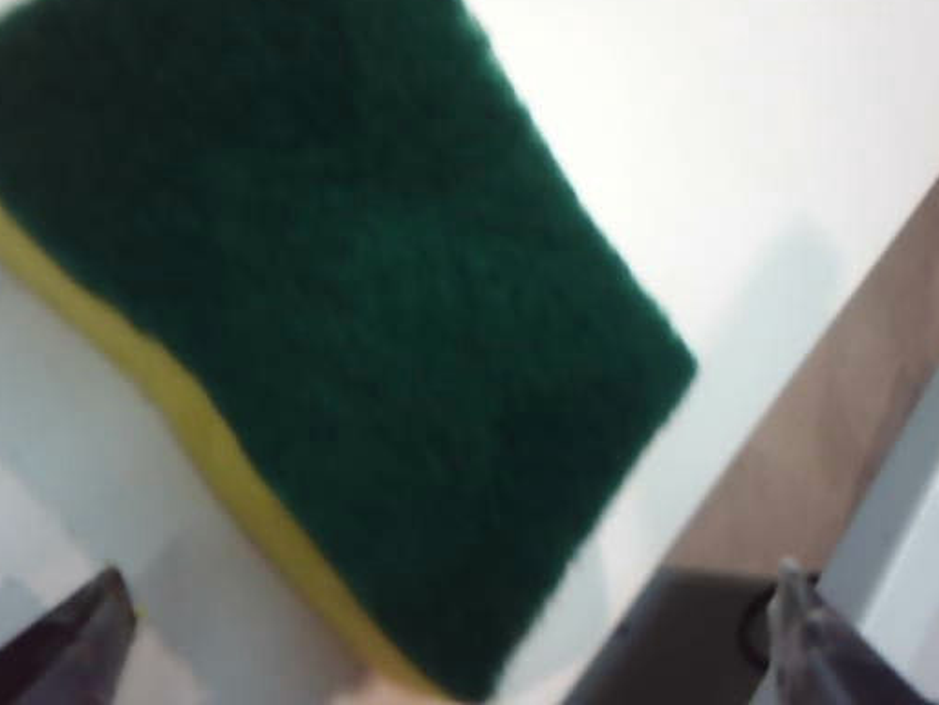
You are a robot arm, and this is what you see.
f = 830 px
Aligning the claw with the sponge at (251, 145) in the gripper's own frame takes 25 mm to the left and 43 mm up.
